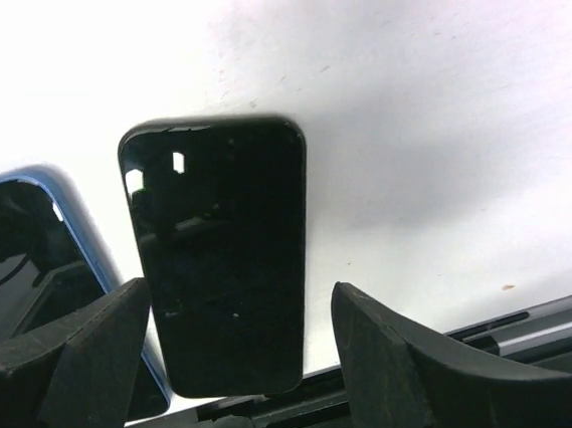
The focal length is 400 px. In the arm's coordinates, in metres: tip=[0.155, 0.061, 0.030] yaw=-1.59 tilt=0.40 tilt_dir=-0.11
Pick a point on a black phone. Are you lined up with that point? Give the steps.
Black phone: pixel (220, 261)
Going straight down, the gripper lands at: (239, 256)
Offset right in the image ≈ -0.008 m
Offset up in the image ≈ -0.003 m
Image right, in the arm's axes = (cos(yaw), sin(yaw)) = (cos(-1.59), sin(-1.59)) = (-0.019, -1.000)
Image up, in the arm's axes = (-sin(yaw), cos(yaw)) = (1.000, -0.019)
Move = offset right × image right + offset up × image up = -0.008 × (-0.019, -1.000) + (-0.003) × (1.000, -0.019) = (-0.003, 0.008) m
Target = tip + move = (0.155, 0.061) + (-0.003, 0.008) = (0.152, 0.069) m
Distance to move = √((-0.003)² + 0.008²) = 0.009 m
Lined up (within 0.02 m)? 0.009 < 0.02, so yes
